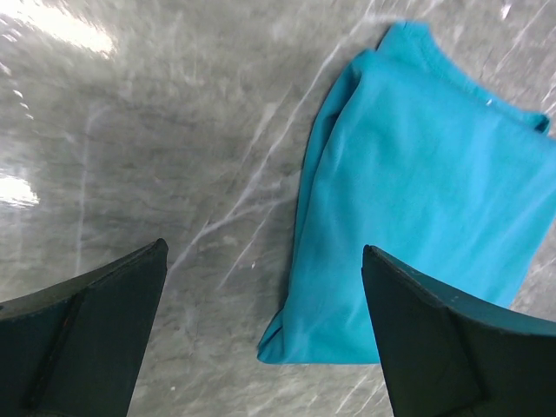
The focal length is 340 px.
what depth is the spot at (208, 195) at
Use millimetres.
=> 176 mm.
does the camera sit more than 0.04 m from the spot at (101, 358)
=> Yes.
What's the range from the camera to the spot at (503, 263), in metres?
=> 0.283 m.
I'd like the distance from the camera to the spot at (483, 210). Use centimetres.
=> 24.8 cm.
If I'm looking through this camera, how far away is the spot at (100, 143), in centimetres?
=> 14.7 cm.
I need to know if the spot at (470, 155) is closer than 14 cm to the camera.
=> No.
